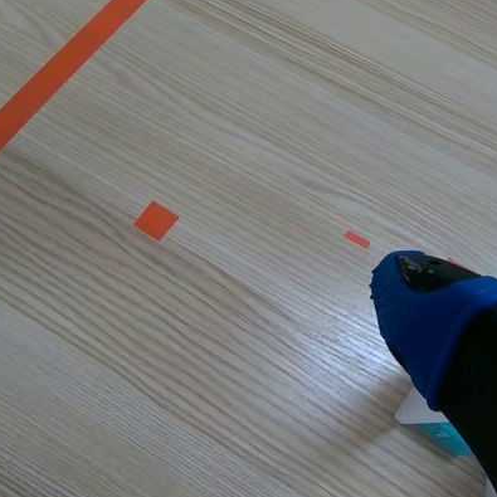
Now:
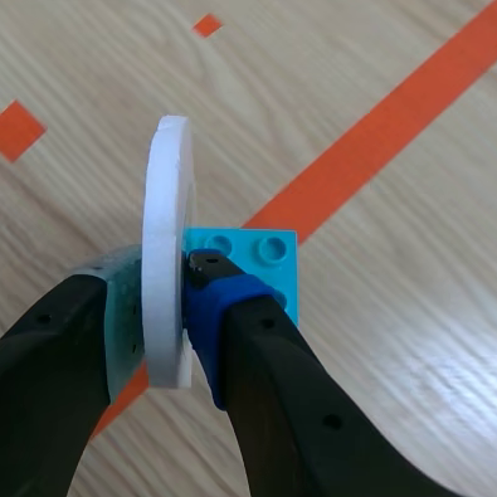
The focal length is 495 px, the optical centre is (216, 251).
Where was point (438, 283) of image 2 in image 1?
[143, 89]
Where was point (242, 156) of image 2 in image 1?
[24, 47]
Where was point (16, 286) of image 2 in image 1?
out of view
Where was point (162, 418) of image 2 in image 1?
out of view
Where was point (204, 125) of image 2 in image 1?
out of view
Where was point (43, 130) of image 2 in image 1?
out of view
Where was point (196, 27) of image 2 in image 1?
out of view
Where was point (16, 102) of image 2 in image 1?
out of view
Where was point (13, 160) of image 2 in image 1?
out of view
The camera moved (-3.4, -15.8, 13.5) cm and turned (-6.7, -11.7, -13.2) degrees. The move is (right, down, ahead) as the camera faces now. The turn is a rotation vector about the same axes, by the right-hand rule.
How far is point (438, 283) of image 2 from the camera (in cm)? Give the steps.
Same point in image 1: (143, 89)
Lens distortion: small
Without the rotation = (143, 89) rotated by (6.7, 11.7, 13.2) degrees = (290, 21)
Disparity in y = 21 - 283 = -262 px
Pixels from centre = 21 - 251 = -230 px
Depth = (focal length * move down - pixels from centre * move ahead) / disparity = (495 * (-15.8) - (-230) * 13.5) / (-262) = (-7821 - (-3105)) / (-262) = -4716 / (-262) = 18.0 cm
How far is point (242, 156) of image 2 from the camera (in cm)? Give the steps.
Same point in image 1: (24, 47)
Lens distortion: small
Without the rotation = (24, 47) rotated by (6.7, 11.7, 13.2) degrees = (182, -41)
Disparity in y = -41 - 156 = -197 px
Pixels from centre = -41 - 251 = -292 px
Depth = (focal length * move down - pixels from centre * move ahead) / disparity = (495 * (-15.8) - (-292) * 13.5) / (-197) = (-7821 - (-3942)) / (-197) = -3879 / (-197) = 19.7 cm
